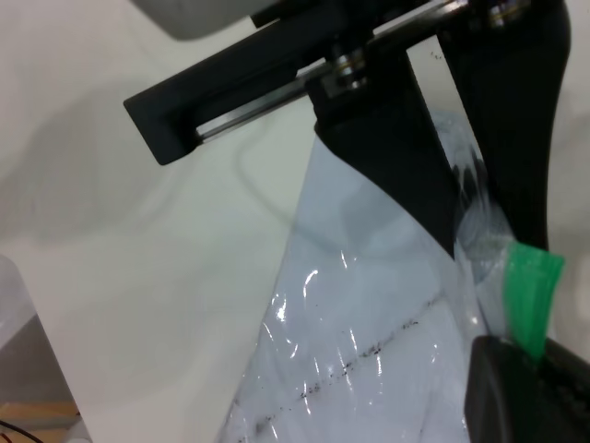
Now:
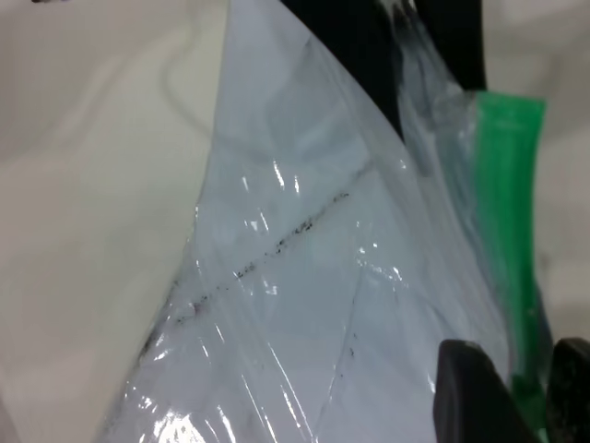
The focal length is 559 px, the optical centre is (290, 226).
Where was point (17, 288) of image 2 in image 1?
[102, 322]
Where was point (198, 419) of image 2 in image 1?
out of view
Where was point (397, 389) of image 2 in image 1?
hidden
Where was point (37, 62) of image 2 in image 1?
[114, 112]
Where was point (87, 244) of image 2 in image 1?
[165, 278]
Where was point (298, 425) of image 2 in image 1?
out of view
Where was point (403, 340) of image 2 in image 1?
hidden
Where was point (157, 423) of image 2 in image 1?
out of view
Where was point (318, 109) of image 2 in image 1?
hidden
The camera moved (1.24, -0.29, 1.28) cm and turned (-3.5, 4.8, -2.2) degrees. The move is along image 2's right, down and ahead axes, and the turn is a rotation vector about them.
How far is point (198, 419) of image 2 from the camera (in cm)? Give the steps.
Same point in image 1: out of view, so can't triangulate
Depth ≈ 28.9 cm
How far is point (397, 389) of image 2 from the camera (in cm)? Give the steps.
Same point in image 1: hidden, so can't triangulate
Depth ≈ 25.6 cm
